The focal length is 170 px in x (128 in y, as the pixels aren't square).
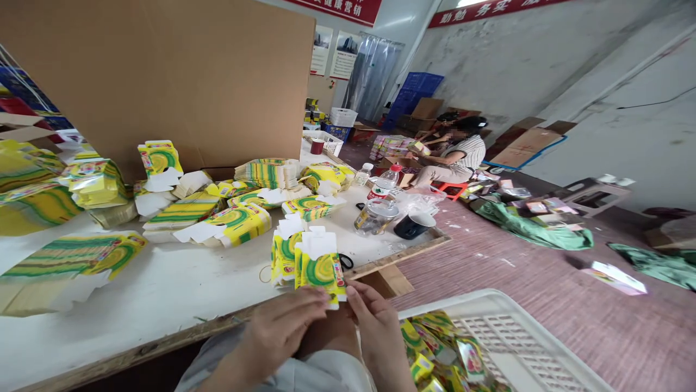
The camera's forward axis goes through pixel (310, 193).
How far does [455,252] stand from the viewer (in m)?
1.288

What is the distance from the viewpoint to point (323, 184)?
1.878 feet

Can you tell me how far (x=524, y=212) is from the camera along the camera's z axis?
1.689m

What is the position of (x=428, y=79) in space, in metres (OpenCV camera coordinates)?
(2.579, -3.297, 3.687)

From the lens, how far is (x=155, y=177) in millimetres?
437

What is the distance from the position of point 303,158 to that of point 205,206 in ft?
2.318

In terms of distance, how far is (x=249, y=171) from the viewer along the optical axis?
51.6cm

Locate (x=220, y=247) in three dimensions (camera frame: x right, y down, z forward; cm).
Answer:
(-22.9, 18.1, 42.8)

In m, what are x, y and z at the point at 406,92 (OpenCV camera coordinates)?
(2.148, -2.992, 3.775)

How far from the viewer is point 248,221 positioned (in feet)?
1.360

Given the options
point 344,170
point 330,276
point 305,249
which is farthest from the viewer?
point 344,170

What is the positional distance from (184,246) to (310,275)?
362 mm

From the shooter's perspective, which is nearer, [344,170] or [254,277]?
[254,277]

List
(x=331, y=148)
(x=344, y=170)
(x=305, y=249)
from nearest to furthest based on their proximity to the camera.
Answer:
(x=305, y=249) < (x=344, y=170) < (x=331, y=148)

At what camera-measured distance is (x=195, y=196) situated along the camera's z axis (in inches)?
19.62

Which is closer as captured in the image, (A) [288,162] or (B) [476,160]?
(A) [288,162]

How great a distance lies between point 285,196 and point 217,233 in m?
0.211

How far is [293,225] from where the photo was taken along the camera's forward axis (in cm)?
41.8

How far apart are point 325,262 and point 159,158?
20.88 inches

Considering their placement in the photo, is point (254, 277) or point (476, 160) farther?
point (476, 160)

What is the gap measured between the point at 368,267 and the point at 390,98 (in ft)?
21.074

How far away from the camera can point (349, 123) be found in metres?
2.753

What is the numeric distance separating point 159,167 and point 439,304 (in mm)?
838
